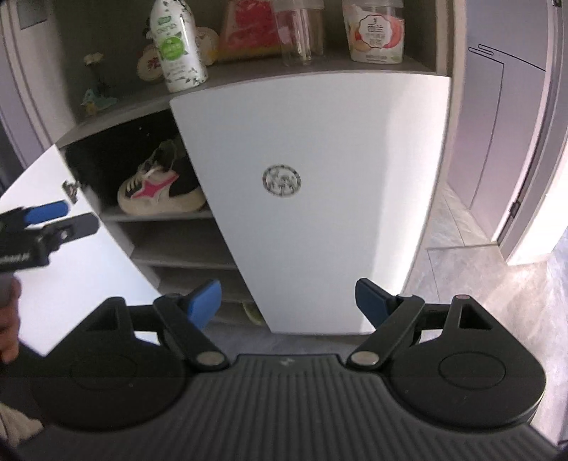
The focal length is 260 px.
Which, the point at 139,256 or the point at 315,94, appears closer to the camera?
the point at 315,94

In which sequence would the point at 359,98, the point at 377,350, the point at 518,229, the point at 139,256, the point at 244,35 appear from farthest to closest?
the point at 518,229
the point at 139,256
the point at 244,35
the point at 359,98
the point at 377,350

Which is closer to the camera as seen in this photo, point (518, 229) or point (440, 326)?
point (440, 326)

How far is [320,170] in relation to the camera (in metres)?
0.396

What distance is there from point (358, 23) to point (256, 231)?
405 mm

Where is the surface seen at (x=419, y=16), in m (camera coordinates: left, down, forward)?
(-0.191, -0.310, 0.263)

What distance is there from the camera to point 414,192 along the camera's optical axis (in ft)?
1.325

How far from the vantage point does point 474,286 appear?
3.263 feet

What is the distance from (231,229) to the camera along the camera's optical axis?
0.512 m

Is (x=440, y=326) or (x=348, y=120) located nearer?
(x=440, y=326)

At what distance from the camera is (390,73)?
0.913ft

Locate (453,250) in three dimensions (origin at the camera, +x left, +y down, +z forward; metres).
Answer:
(-0.830, 0.119, 1.160)

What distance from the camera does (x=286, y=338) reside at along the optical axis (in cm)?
99.2

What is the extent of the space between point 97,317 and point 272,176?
14.38 inches

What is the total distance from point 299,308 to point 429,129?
1.822ft

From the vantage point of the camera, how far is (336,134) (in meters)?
0.351

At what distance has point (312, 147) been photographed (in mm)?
371

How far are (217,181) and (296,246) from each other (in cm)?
20.1

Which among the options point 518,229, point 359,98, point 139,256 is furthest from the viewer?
point 518,229

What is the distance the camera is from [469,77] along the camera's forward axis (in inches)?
39.28

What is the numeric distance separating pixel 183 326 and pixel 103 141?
0.651 meters

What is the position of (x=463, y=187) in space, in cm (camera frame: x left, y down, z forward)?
(-106.4, -24.2, 137.2)

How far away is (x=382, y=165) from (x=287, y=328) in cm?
63.3
